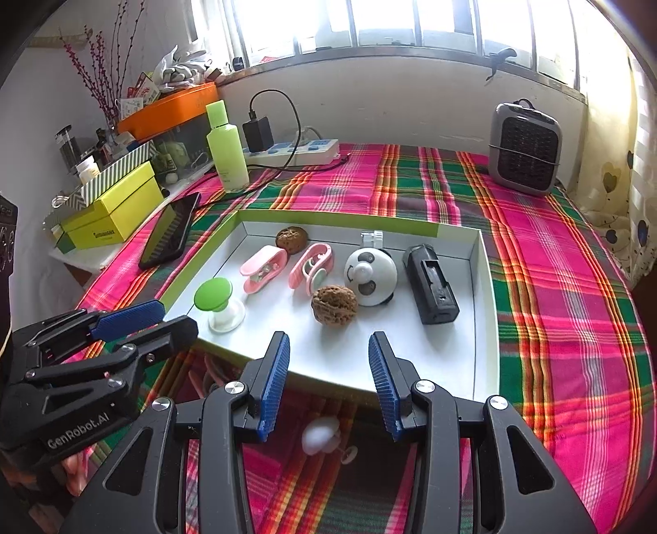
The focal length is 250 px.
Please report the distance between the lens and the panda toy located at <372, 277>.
Around 0.181 m
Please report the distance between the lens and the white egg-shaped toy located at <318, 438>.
Around 0.108 m
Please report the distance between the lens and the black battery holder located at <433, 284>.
Around 0.166 m
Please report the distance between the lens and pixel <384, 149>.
Around 0.429 m
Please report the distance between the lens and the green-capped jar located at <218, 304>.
Around 0.168 m
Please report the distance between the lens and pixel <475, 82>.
Around 0.344 m
